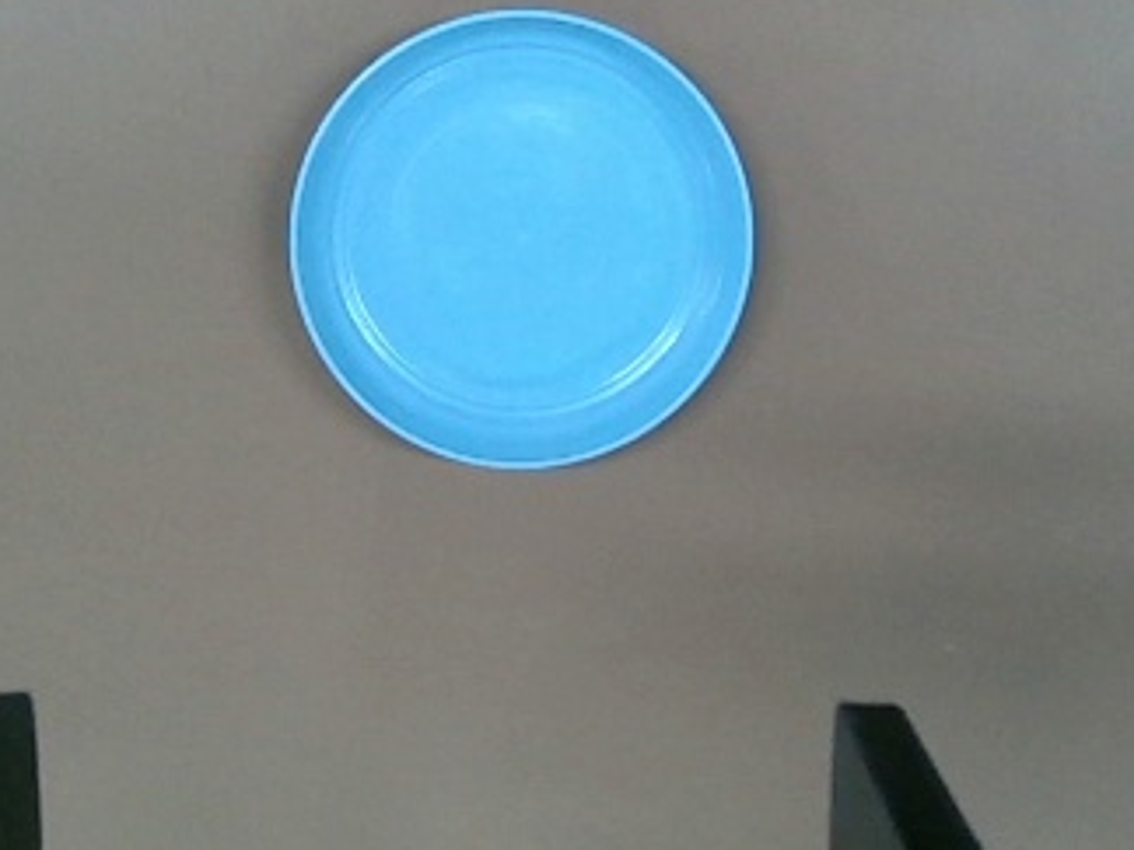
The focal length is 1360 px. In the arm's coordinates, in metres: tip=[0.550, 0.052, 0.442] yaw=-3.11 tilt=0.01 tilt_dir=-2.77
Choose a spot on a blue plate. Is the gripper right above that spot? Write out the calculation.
Blue plate: pixel (523, 215)
Spot straight below the gripper: (491, 264)
Gap right in the picture ≈ 0.015 m
Gap up in the picture ≈ 0.022 m
Picture right, in the arm's axes = (cos(yaw), sin(yaw)) = (cos(-3.11), sin(-3.11)) = (-1.000, -0.032)
Picture up, in the arm's axes = (-sin(yaw), cos(yaw)) = (0.032, -1.000)
Move = gap right × picture right + gap up × picture up = 0.015 × (-1.000, -0.032) + 0.022 × (0.032, -1.000) = (-0.014, -0.022) m
New position = tip + move = (0.550, 0.052) + (-0.014, -0.022) = (0.536, 0.030) m
Distance to move = √((-0.014)² + (-0.022)²) = 0.026 m
Lined up (within 0.02 m)? 0.026 ≥ 0.02, so no
